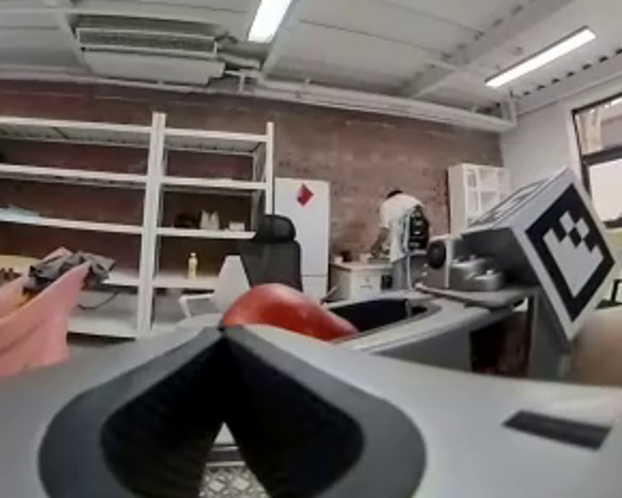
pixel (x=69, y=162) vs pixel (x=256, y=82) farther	Pixel (x=256, y=82).
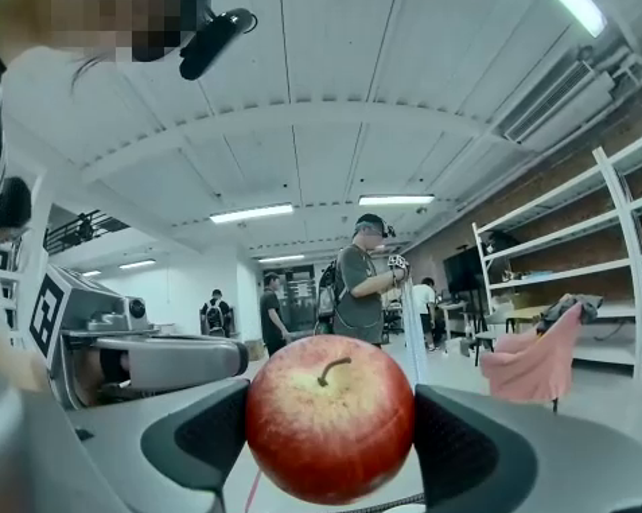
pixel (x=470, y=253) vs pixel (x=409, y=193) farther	Pixel (x=409, y=193).
